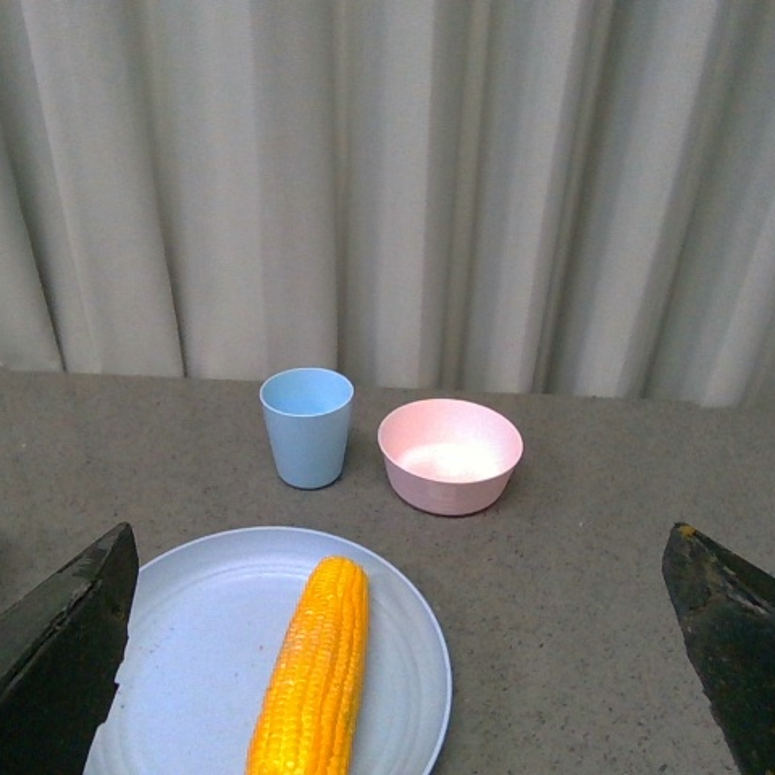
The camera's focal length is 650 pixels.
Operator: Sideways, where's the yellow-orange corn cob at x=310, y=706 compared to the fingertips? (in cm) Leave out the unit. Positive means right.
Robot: -2.0
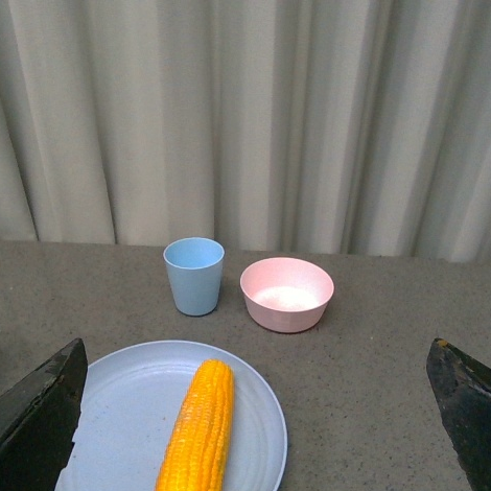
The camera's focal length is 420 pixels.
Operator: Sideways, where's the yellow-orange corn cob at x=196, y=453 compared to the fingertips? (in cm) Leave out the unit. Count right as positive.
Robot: -2.2
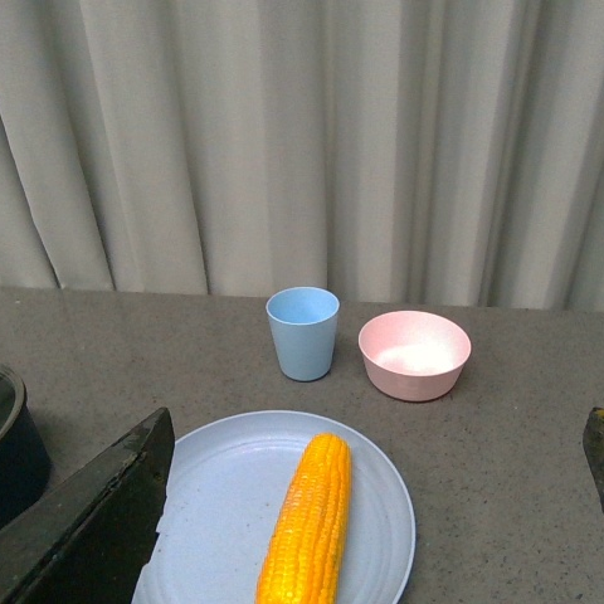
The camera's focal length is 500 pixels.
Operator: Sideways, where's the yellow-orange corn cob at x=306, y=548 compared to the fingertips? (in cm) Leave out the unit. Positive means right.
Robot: -2.2
